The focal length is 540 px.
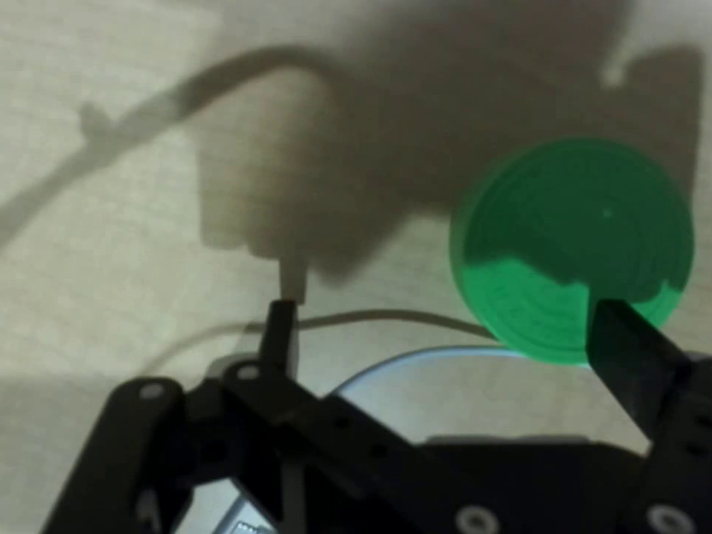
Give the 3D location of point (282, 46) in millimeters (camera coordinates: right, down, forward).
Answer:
(-23, -68, 167)

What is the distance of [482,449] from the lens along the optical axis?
9.6cm

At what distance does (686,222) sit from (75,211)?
0.599ft

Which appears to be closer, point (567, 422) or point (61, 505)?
point (61, 505)

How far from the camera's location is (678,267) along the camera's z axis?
15.5 centimetres

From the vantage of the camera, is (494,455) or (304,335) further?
(304,335)

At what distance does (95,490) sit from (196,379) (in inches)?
4.01

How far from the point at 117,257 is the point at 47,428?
0.07 metres

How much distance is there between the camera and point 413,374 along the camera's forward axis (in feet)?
0.61

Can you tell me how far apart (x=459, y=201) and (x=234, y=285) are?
0.08 meters

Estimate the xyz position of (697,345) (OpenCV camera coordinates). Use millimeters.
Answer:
(117, 27, 189)

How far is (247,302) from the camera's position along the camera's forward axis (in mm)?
179

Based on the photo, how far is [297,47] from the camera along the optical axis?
16.8 cm

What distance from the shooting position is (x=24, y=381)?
181mm

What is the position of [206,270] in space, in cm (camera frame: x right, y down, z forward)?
(-4.9, 0.1, 17.7)

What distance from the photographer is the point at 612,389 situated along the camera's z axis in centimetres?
15.0

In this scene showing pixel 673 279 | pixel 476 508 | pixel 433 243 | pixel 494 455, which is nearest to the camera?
pixel 476 508

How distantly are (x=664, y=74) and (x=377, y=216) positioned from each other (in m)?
0.10

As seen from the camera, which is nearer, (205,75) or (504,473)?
(504,473)

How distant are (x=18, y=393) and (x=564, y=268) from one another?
180 mm

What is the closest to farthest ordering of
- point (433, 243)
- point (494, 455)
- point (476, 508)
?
point (476, 508), point (494, 455), point (433, 243)

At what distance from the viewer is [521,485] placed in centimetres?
8.6

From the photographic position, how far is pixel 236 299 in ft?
0.59
